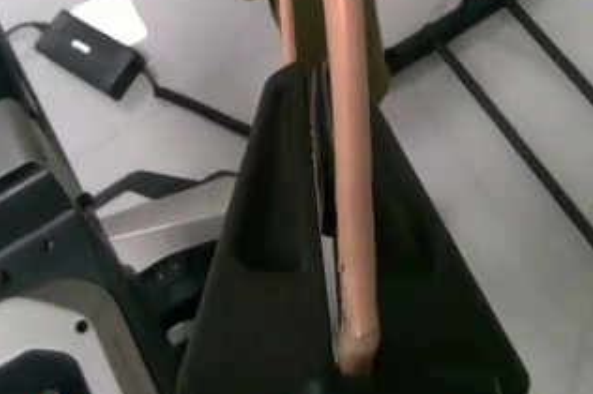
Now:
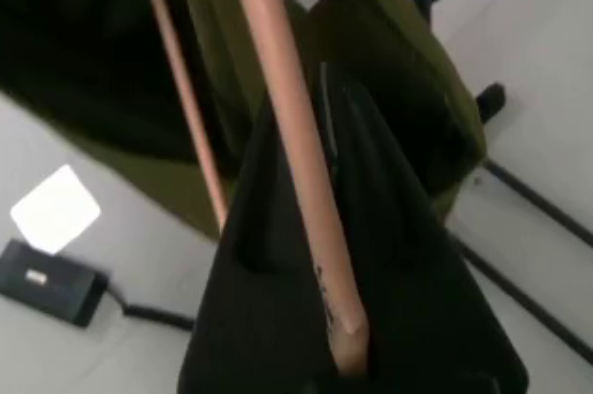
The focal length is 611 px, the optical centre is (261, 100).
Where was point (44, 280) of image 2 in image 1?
[87, 50]
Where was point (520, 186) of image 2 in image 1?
[554, 50]
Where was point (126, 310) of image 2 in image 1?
[157, 91]
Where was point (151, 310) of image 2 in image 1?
[179, 95]
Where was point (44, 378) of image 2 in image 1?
[76, 134]
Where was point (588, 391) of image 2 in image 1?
[560, 239]
